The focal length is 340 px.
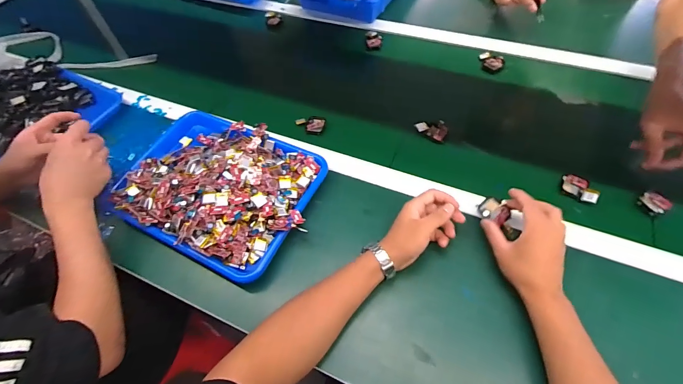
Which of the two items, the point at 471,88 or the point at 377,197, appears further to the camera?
the point at 471,88

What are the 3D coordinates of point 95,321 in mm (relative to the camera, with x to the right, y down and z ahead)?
(-319, 168, 437)

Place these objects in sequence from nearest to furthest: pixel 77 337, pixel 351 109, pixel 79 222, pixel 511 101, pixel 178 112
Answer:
1. pixel 77 337
2. pixel 79 222
3. pixel 178 112
4. pixel 351 109
5. pixel 511 101

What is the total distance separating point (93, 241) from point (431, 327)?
497 mm

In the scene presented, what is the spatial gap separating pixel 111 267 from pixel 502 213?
595 millimetres

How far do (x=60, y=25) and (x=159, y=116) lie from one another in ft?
2.422

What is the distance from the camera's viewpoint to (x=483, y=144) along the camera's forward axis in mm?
1296

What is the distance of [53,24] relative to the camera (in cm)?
106.5

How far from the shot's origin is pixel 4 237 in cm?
114.3

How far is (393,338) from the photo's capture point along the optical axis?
44.8 cm

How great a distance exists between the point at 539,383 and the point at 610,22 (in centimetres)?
91.2

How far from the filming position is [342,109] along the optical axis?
2.686 ft

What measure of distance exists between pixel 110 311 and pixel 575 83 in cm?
112.1

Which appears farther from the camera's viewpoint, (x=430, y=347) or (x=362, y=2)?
(x=362, y=2)

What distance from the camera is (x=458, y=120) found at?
1290 millimetres

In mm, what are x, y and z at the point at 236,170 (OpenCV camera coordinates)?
(-169, -34, 540)

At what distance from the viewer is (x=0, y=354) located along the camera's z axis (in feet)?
1.190

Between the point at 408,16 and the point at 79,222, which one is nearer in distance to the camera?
the point at 79,222

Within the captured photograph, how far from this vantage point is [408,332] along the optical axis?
451 mm

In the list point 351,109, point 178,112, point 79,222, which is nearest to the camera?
point 79,222

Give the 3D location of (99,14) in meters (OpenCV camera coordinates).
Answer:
(-0.899, -0.662, 1.254)

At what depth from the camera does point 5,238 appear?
1149mm

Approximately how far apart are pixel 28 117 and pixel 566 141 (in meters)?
1.457
